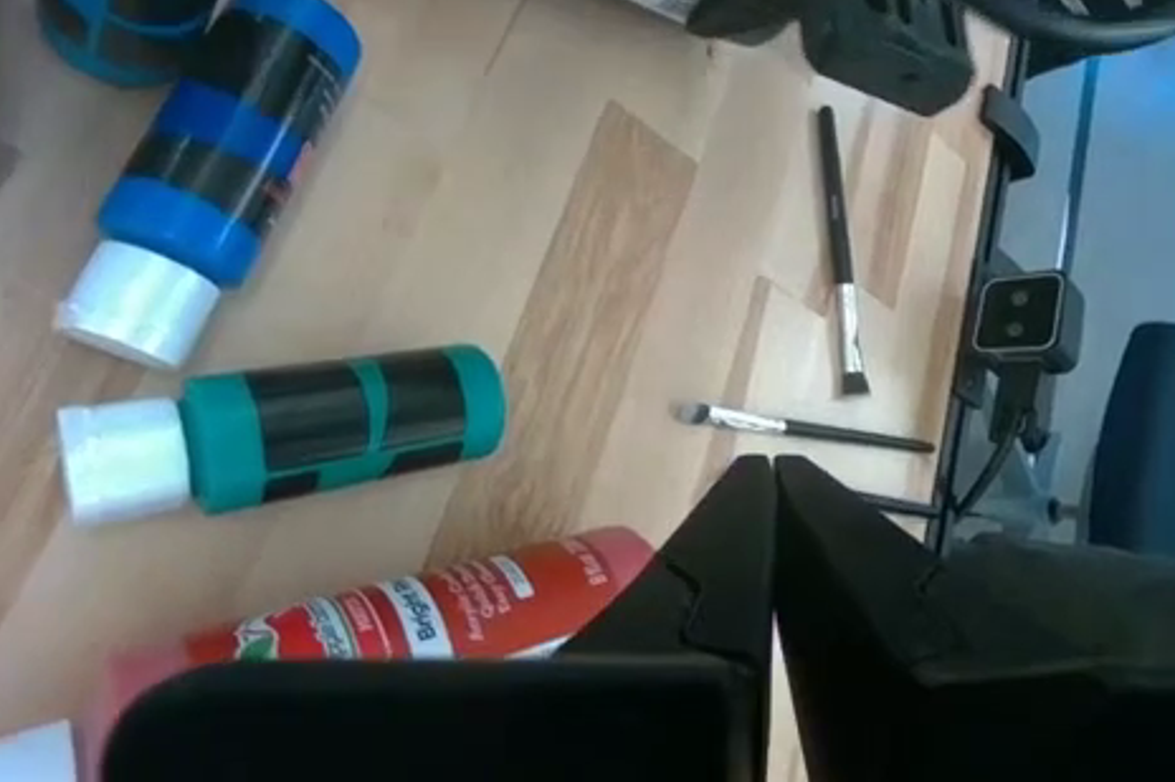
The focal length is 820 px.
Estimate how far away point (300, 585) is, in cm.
22.0
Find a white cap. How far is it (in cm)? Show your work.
Position in the image: (135, 312)
Edge pixels: (115, 354), (159, 257)
Span in pixels = √((159 - 115)² + (354 - 257)²) = 107 px
True span ≈ 2.3 cm
Depth = focal length × true span / span in pixels = 820 × 2.3 / 107 = 17.6 cm
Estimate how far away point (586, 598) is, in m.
0.22
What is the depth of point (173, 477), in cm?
18.1
